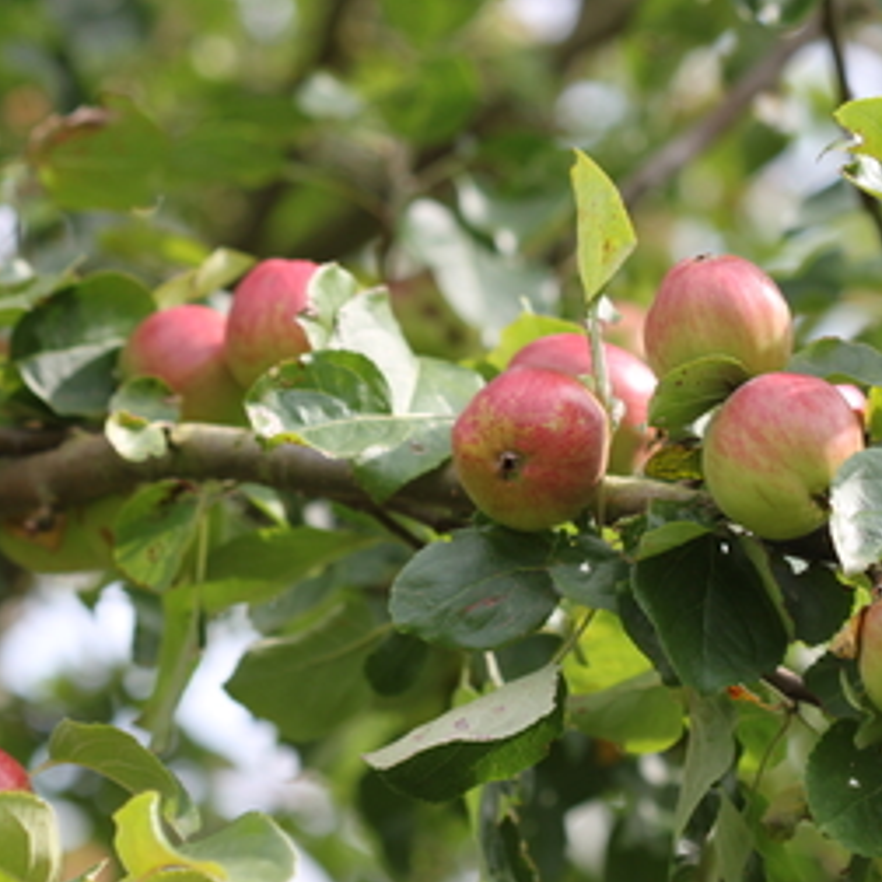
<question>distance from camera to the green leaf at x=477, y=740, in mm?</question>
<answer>about 860mm</answer>
